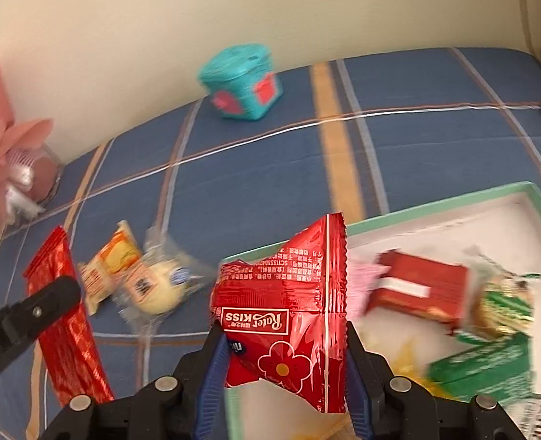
[request] What's the range from the camera to the red Rater Kiss packet located at (291, 310)?
[reply] Looks like 0.101 meters.
[request] Is the spot at pixel (282, 439) set back farther from the camera than the green-rimmed white tray located at (508, 225)? Return a boolean.
[reply] False
[request] Compute the depth of the spot at pixel (363, 100) in camera coordinates.
[reply] Roughly 0.337 meters from the viewpoint.
[request] From the camera's point of view, is the spot at pixel (505, 247) or the spot at pixel (40, 113) farther away?
[reply] My answer is the spot at pixel (40, 113).
[request] How much greater is the camera distance to the spot at pixel (389, 189) than to the spot at pixel (433, 402)?
[reply] Depth difference is 0.203 meters.
